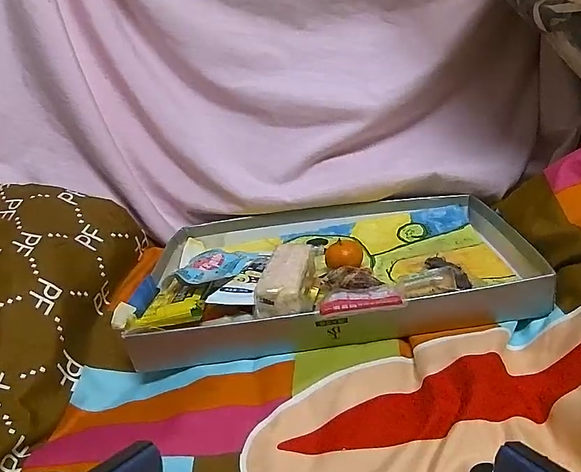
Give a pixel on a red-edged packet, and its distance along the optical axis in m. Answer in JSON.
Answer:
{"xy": [362, 297], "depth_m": 0.376}

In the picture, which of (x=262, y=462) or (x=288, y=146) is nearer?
(x=262, y=462)

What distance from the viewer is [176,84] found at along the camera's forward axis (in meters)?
0.62

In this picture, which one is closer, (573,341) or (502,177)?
(573,341)

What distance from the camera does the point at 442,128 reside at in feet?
2.03

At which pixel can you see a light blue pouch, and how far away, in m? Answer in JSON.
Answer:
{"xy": [208, 265], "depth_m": 0.459}

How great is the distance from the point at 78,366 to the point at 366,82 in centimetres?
44.2

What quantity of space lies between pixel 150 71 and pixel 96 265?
26.9 cm

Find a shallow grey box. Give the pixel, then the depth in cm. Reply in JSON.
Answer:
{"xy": [464, 303], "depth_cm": 36.8}

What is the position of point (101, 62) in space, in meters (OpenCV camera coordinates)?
(-0.243, -0.230, 0.616)

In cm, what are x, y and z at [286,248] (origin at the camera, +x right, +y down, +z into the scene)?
(-0.4, 1.2, 47.2)

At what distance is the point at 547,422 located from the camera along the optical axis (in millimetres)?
283

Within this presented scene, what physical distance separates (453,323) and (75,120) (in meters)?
0.49

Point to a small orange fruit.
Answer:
[345, 253]

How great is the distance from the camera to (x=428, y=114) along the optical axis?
62.4cm

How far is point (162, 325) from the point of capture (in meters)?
0.41

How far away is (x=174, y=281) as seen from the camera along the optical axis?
480 mm

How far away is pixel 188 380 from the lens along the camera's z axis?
0.38 m

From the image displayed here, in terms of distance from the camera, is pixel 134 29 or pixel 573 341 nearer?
pixel 573 341

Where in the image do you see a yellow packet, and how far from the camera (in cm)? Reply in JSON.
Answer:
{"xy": [173, 310], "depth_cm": 41.0}

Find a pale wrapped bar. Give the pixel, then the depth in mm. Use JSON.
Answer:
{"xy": [285, 279], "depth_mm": 401}

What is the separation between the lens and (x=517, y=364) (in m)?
0.34

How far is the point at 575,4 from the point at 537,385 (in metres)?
0.35
